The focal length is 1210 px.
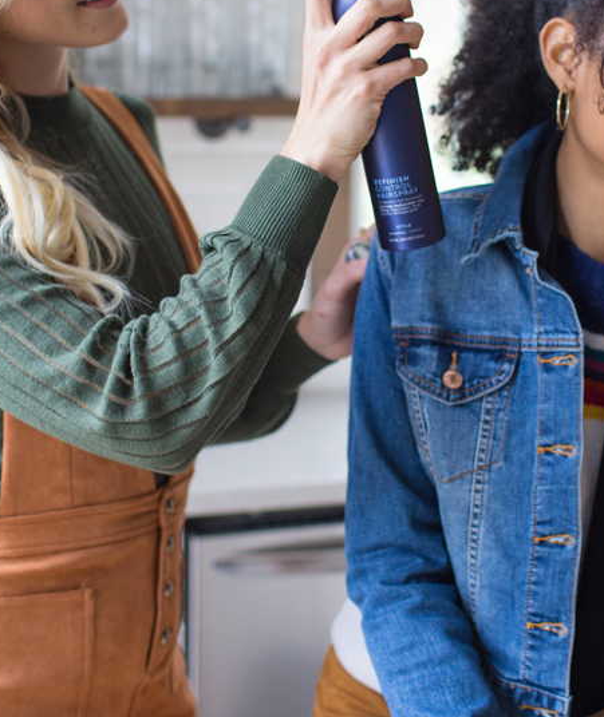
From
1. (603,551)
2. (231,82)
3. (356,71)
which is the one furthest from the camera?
(231,82)

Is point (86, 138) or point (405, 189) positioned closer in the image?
point (405, 189)

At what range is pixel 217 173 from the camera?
2502mm

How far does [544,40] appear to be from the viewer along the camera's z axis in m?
1.20

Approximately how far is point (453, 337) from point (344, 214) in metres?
1.45

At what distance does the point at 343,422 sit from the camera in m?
2.42

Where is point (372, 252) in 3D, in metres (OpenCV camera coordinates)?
(0.08, -0.12, 1.30)

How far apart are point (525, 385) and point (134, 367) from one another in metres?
0.39

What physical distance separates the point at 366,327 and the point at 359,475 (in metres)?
0.16

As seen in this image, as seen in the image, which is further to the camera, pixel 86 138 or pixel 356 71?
pixel 86 138

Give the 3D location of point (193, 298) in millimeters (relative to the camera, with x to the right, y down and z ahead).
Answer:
(-92, -51, 1032)

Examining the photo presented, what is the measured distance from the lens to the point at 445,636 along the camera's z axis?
1.18 metres

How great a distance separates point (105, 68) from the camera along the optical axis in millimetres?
2313

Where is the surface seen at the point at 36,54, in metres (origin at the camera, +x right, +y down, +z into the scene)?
(-0.27, -0.31, 1.24)

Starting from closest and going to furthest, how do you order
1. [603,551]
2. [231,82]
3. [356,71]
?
[356,71] → [603,551] → [231,82]

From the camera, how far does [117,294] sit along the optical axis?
113 cm

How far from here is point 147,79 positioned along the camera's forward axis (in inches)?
92.6

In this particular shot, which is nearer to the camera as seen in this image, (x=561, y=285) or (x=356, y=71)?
(x=356, y=71)

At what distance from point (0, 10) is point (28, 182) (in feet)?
0.57

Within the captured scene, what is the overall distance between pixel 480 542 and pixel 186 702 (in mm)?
416

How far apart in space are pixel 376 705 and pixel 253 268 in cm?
55

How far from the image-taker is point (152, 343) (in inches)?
40.6

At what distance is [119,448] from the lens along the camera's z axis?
3.46 ft
